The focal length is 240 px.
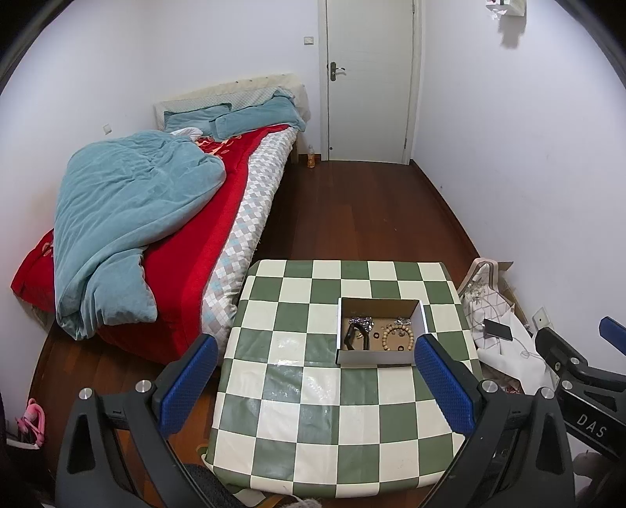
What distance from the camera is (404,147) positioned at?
2115 millimetres

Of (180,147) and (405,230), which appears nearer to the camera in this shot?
(180,147)

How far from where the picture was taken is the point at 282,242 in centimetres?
139.5

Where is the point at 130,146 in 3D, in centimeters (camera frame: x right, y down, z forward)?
(-95.5, -61.5, 85.5)

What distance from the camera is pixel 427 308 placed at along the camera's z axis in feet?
1.763

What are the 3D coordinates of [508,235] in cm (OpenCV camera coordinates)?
(95.3, -14.9, 89.8)

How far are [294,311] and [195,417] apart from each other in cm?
66.5

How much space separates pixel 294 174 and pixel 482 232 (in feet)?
5.276

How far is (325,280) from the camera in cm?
61.2

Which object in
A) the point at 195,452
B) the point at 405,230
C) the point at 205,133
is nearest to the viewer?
the point at 195,452

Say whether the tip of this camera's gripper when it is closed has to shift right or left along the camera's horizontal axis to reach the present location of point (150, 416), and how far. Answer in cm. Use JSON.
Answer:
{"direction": "left", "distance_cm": 5.3}

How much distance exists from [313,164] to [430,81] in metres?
1.389

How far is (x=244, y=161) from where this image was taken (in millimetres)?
1090

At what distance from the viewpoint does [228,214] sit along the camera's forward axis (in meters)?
0.772

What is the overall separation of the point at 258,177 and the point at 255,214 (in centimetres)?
28.1

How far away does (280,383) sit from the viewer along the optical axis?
0.425m

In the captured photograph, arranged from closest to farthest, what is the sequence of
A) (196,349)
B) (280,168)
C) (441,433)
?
1. (196,349)
2. (441,433)
3. (280,168)

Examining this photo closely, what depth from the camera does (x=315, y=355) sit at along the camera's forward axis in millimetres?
469

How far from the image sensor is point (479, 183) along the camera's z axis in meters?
1.112

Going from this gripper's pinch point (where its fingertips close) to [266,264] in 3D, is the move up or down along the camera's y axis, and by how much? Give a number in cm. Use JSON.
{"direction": "up", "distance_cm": 3.7}

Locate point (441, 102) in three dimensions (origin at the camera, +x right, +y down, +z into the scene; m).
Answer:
(0.981, -1.268, 1.359)

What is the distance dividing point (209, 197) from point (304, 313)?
0.578m

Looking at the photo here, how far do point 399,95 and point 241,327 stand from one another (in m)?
2.312

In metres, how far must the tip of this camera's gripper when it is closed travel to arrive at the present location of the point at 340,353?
0.314

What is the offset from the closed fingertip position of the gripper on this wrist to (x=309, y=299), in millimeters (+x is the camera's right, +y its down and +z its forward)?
(-13, 47, 440)

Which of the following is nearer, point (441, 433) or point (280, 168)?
point (441, 433)

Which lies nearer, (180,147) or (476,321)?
(476,321)
